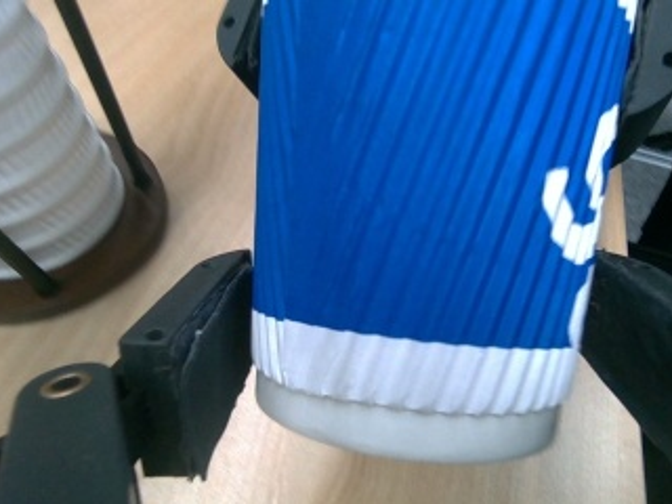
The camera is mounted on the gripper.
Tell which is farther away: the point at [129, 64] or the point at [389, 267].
Looks like the point at [129, 64].

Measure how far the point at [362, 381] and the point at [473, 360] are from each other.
Straight line: 16 mm.

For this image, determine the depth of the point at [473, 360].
Maybe 61 mm.

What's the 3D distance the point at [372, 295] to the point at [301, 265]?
Straight line: 11 mm.

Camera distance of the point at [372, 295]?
Its depth is about 62 mm.

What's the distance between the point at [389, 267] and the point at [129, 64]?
Just about 301 mm.

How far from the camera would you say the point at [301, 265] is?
That's 65 mm.

